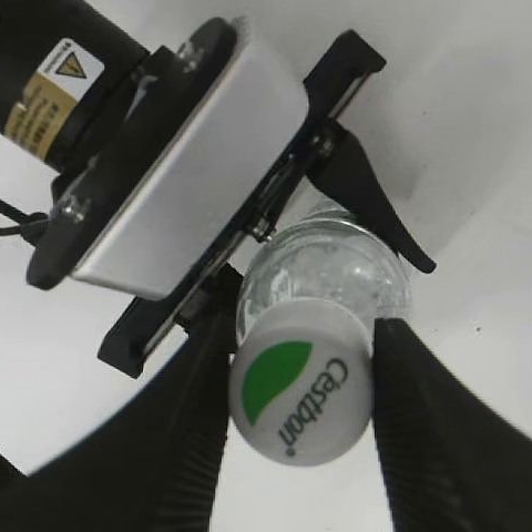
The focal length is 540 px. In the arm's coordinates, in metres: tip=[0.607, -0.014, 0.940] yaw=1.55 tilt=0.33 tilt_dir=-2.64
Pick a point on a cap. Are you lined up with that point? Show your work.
Cap: pixel (300, 396)
Going straight down, the gripper lands at: (303, 359)
Gap right in the picture ≈ 0.002 m
Gap up in the picture ≈ -0.001 m
Picture right, in the arm's axes = (cos(yaw), sin(yaw)) = (cos(1.55), sin(1.55)) = (0.021, 1.000)
Picture up, in the arm's axes = (-sin(yaw), cos(yaw)) = (-1.000, 0.021)
Move = gap right · picture right + gap up · picture up = 0.002 · (0.021, 1.000) + (-0.001) · (-1.000, 0.021) = (0.001, 0.002) m
Target = tip + move = (0.607, -0.014) + (0.001, 0.002) = (0.608, -0.012) m
Length of the move = √(0.001² + 0.002²) = 0.002 m
Lined up (within 0.02 m)? 0.002 < 0.02, so yes
